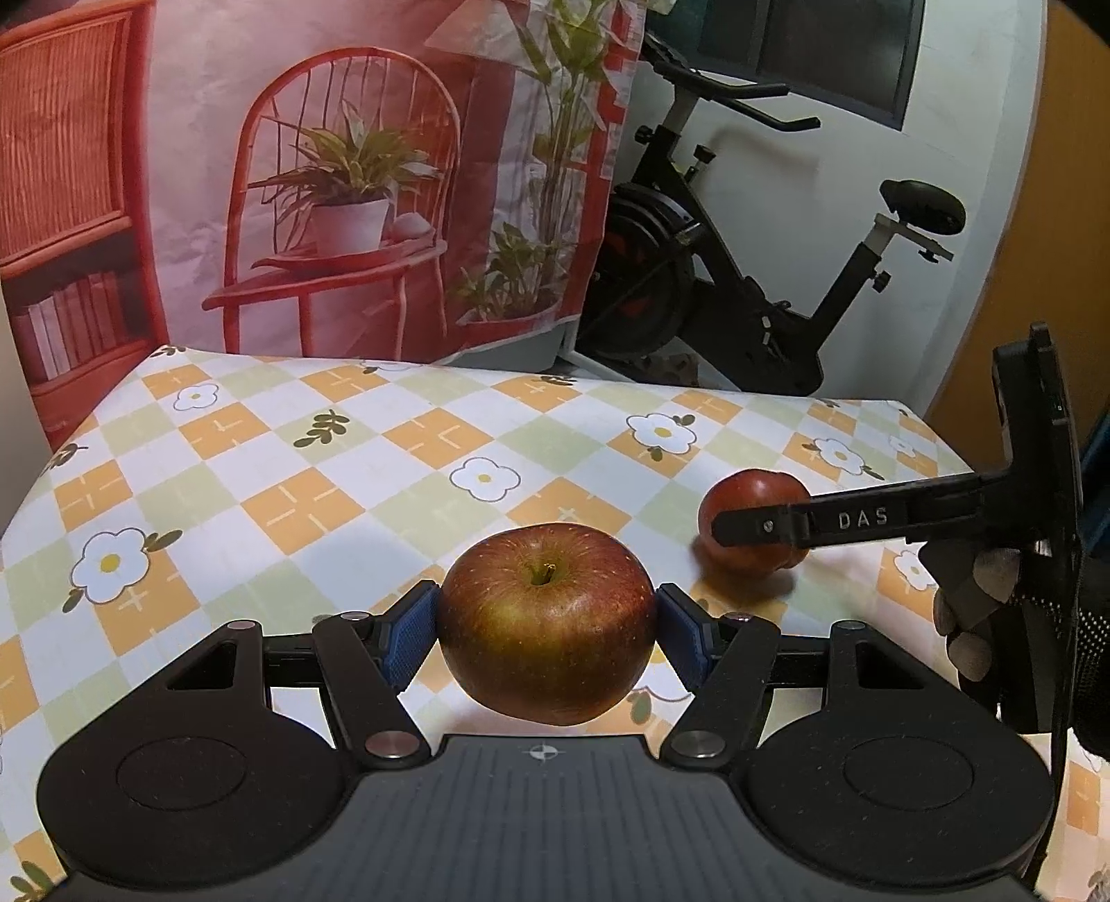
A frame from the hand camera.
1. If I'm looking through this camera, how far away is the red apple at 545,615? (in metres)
0.125 metres
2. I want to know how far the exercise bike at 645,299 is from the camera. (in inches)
52.0 inches
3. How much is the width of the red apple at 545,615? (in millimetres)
60 millimetres
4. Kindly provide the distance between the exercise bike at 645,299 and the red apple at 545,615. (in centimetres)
131.8 centimetres
